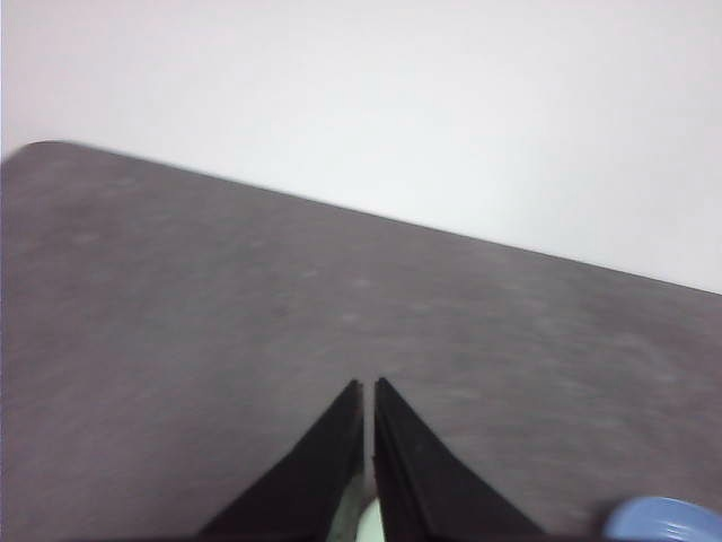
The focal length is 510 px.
Measured at the fingertips, my distance to the blue plate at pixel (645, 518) is 43 cm.
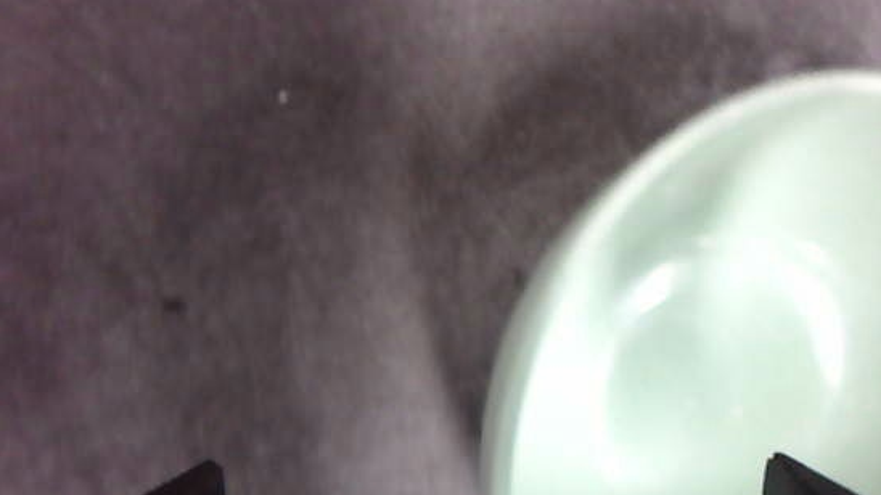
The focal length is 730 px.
Measured at the fingertips, my distance to the green bowl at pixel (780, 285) is 10 cm.
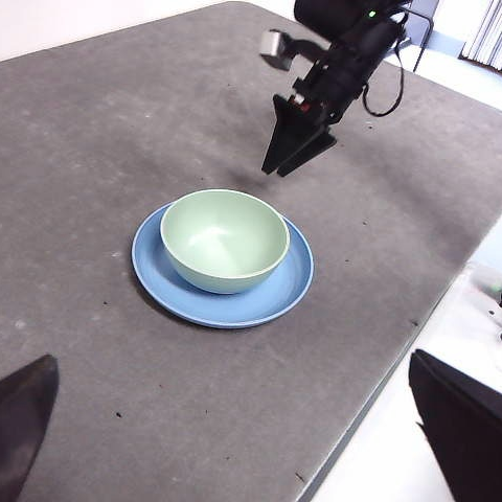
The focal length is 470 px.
Measured at the fingertips, my distance to the blue plate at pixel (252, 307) is 38 cm.
